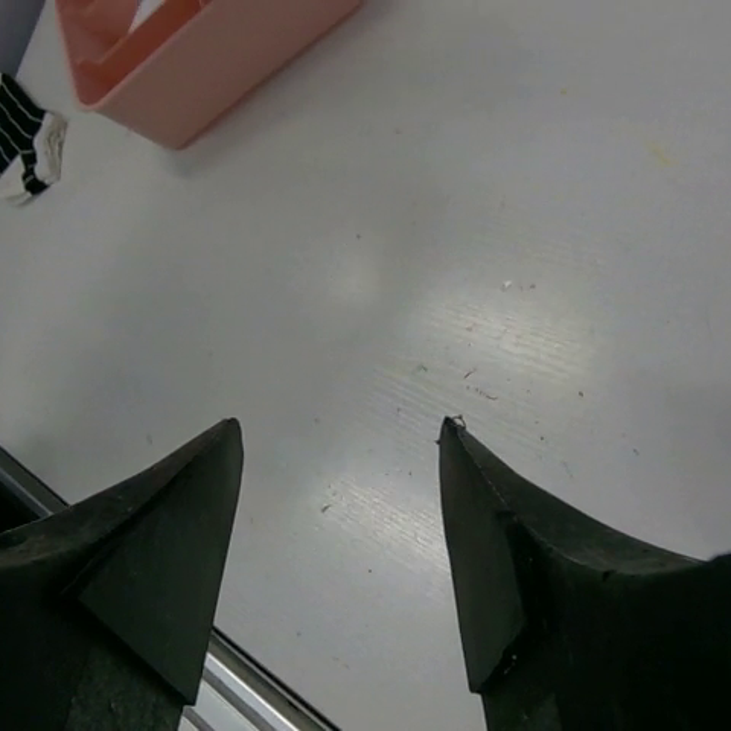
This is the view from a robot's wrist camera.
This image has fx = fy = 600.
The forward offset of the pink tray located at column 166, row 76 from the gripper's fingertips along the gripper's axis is 34.5 centimetres.
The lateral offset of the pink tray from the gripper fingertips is 13.5 centimetres left.
